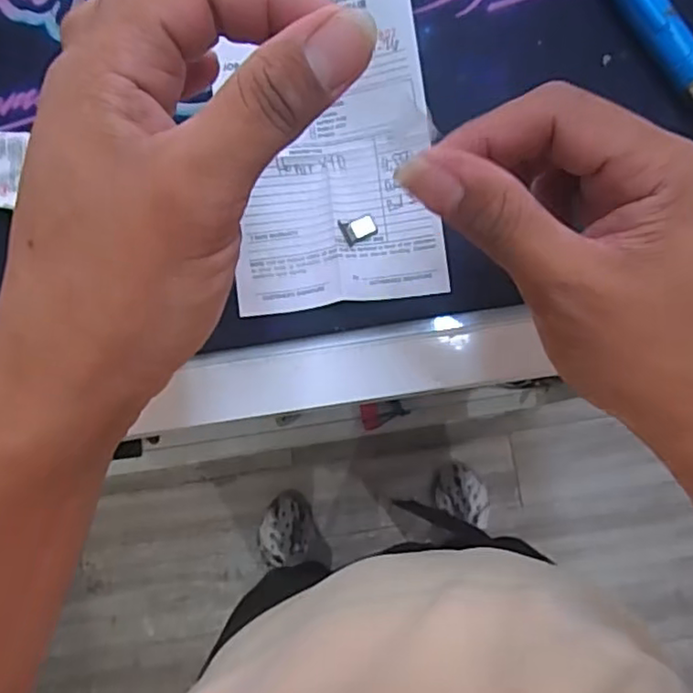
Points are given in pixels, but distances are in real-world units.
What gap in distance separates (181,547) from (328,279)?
3.877ft

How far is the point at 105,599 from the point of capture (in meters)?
1.322

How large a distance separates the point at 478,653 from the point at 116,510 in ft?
3.999

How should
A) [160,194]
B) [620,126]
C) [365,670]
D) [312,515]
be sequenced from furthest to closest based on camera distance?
[312,515], [365,670], [620,126], [160,194]

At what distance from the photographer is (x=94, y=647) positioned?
51.15 inches

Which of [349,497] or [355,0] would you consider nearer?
[355,0]

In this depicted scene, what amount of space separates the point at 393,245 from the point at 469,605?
0.179 m

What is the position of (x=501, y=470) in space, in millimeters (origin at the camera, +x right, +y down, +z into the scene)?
(323, 258, 1344)

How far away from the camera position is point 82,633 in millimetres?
1303

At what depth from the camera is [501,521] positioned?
52.78 inches

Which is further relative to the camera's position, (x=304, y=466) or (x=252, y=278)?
(x=304, y=466)

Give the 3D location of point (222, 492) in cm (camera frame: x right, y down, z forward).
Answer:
(-26.0, 30.6, 135.5)

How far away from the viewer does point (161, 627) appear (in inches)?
51.72

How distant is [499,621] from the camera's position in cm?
29.5

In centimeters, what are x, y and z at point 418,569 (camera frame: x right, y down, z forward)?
(4.0, 12.5, 36.2)

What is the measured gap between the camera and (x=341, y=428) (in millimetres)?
1068

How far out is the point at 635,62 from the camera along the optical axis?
328 mm

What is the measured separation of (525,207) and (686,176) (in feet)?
0.157

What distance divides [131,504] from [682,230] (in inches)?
52.53

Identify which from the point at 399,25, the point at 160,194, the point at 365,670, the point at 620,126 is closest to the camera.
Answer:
the point at 160,194

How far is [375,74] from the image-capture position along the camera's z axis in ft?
1.023

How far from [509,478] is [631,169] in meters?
1.219

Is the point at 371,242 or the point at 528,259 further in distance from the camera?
the point at 371,242
